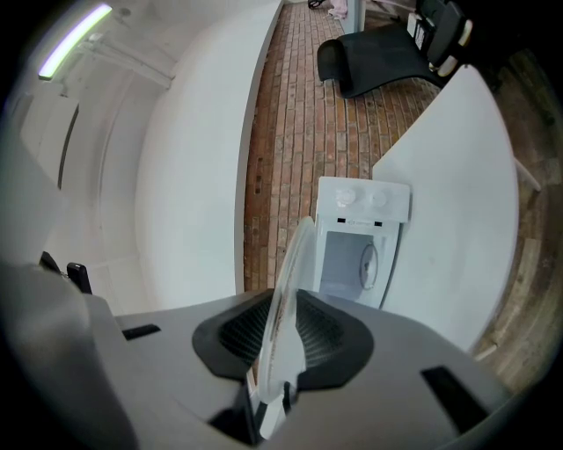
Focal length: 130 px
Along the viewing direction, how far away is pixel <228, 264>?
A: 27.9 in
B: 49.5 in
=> A
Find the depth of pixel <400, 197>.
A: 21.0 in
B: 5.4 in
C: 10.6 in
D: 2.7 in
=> C
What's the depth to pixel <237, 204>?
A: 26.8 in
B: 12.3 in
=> A
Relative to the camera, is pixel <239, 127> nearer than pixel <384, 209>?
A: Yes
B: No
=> B
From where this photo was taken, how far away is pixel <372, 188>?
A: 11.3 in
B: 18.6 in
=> A
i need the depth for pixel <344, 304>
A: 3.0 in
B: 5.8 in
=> A
